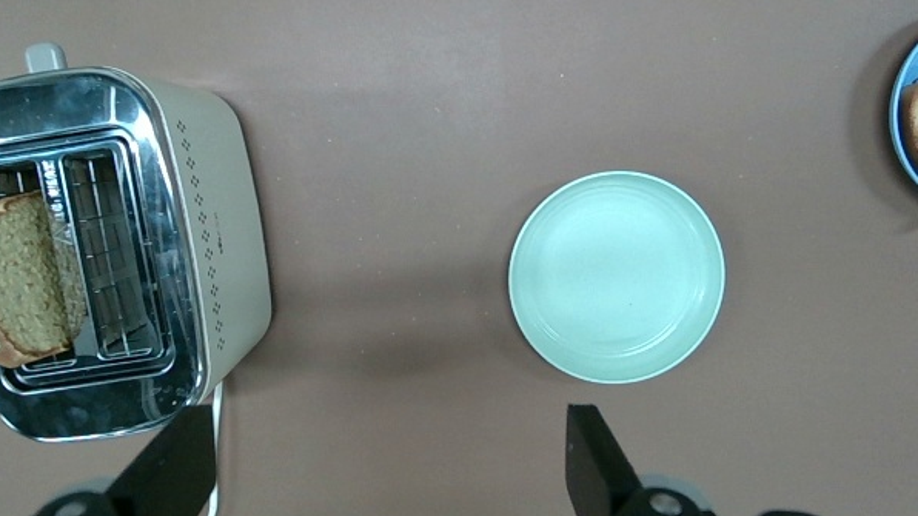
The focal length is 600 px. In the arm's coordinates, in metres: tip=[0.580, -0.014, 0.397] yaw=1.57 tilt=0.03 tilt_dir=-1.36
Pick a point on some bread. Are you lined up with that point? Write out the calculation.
Bread: pixel (2, 258)
Going straight down, the gripper lands at: (432, 216)
Offset right in the picture ≈ -0.256 m
Offset up in the picture ≈ 0.007 m, ignoring height (the point only appears below the landing spot because of the viewpoint)
Picture right, in the arm's axes = (cos(yaw), sin(yaw)) = (cos(1.57), sin(1.57)) = (0.001, 1.000)
Picture up, in the arm's axes = (-sin(yaw), cos(yaw)) = (-1.000, 0.001)
Move = offset right * picture right + offset up * picture up = -0.256 * (0.001, 1.000) + 0.007 * (-1.000, 0.001) = (-0.007, -0.256) m
Target = tip + move = (0.580, -0.014) + (-0.007, -0.256) = (0.573, -0.270) m
Distance to move = sqrt((-0.007)^2 + (-0.256)^2) = 0.256 m
Lined up (within 0.02 m)? 0.256 >= 0.02, so no
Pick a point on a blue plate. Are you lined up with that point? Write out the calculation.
Blue plate: pixel (618, 268)
Going straight down, the gripper lands at: (432, 216)
Offset right in the picture ≈ 0.175 m
Offset up in the picture ≈ -0.051 m
Picture right, in the arm's axes = (cos(yaw), sin(yaw)) = (cos(1.57), sin(1.57)) = (0.001, 1.000)
Picture up, in the arm's axes = (-sin(yaw), cos(yaw)) = (-1.000, 0.001)
Move = offset right * picture right + offset up * picture up = 0.175 * (0.001, 1.000) + (-0.051) * (-1.000, 0.001) = (0.051, 0.175) m
Target = tip + move = (0.580, -0.014) + (0.051, 0.175) = (0.631, 0.161) m
Distance to move = sqrt(0.051^2 + 0.175^2) = 0.182 m
Lined up (within 0.02 m)? 0.182 >= 0.02, so no
